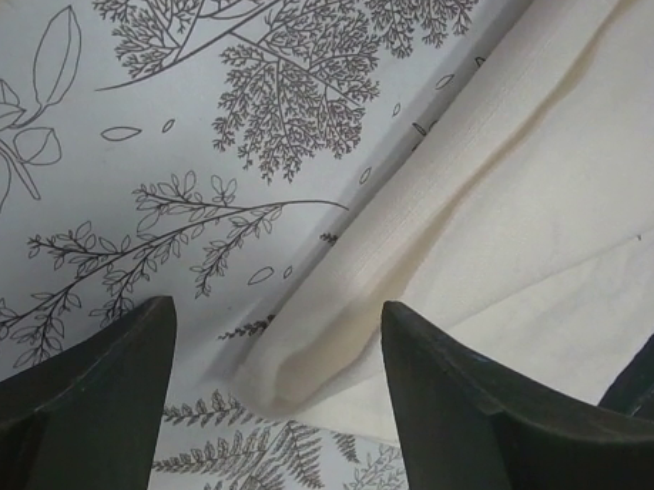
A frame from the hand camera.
**Measure the straight-line distance from the spot at pixel <639, 356> to the spot at pixel <513, 472>. Report lengths in mm.**
347

**How far back from the lens is the spot at pixel <639, 356> (mm)?**
363

**Which one's nearer, the spot at pixel <117, 432> or the spot at pixel <563, 428>?**
spot at pixel <563, 428>

**How far from the spot at pixel <117, 432> is the spot at pixel <399, 107> (mm)?**
119

**Could you estimate how far the spot at pixel <39, 9> is from the camera (mm)?**
105

**depth of the spot at pixel <513, 472>
Report lengths in mm.**
66

